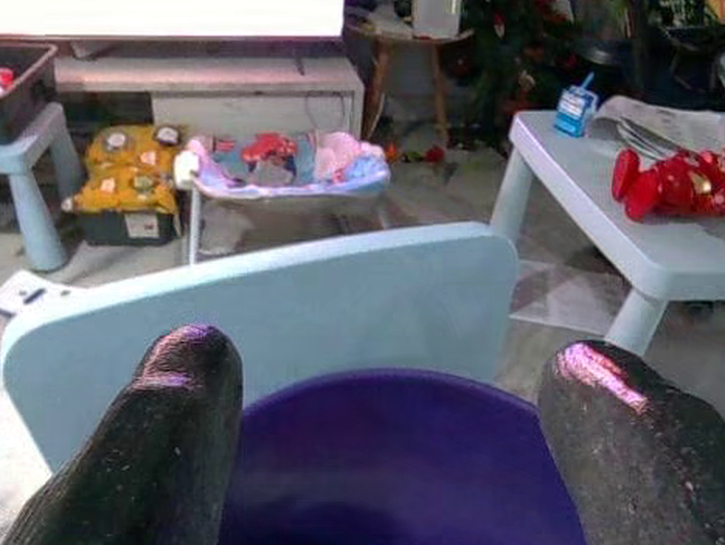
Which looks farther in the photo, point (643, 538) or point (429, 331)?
point (429, 331)

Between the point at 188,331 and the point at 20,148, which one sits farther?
the point at 20,148

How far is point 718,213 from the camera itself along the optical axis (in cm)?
85.4

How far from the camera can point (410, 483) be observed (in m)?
0.447

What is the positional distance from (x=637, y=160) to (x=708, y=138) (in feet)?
1.079

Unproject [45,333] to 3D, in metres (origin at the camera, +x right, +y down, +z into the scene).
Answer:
(-0.184, 0.035, 0.359)

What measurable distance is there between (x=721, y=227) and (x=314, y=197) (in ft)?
1.961

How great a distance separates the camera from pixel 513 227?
47.80 inches

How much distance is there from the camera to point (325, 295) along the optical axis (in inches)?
16.95

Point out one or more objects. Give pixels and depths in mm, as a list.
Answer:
- bin (390, 468): 441 mm

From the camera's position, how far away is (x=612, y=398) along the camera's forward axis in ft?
0.272

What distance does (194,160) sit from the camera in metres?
1.210

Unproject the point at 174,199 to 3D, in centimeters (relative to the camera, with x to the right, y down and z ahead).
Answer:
(-41.9, -16.2, 140.5)

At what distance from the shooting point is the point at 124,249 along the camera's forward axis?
4.711ft

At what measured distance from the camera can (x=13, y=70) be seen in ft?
4.794

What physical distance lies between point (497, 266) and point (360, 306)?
0.117 m

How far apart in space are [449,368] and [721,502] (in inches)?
17.86

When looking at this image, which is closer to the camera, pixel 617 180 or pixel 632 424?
pixel 632 424
